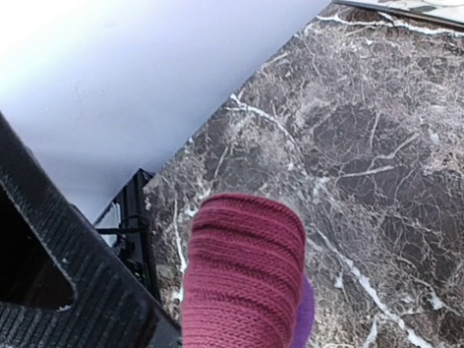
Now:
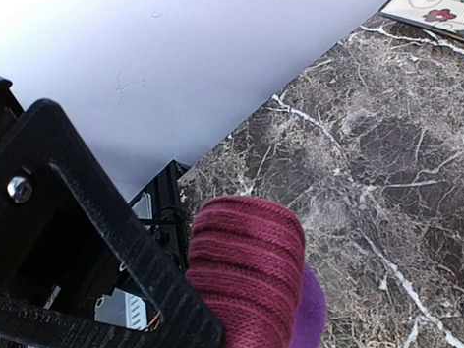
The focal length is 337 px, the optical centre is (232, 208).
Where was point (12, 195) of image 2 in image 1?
moved
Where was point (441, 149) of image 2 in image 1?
[397, 133]
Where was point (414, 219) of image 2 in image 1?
[370, 209]
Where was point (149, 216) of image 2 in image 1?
[116, 225]
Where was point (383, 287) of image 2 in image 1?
[339, 285]
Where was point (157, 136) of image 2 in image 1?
[121, 145]
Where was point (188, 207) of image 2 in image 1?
[152, 215]
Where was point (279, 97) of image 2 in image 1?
[237, 96]
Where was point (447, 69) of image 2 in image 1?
[403, 49]
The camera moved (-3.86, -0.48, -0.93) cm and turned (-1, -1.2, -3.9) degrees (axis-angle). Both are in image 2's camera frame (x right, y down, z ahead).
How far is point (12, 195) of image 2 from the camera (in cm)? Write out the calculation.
In image 1: it moved, so can't triangulate
Estimated depth ≈ 7.4 cm
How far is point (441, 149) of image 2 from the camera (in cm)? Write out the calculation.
In image 1: (397, 133)
Lens distortion: too large to triangulate
Estimated depth ≈ 24.7 cm
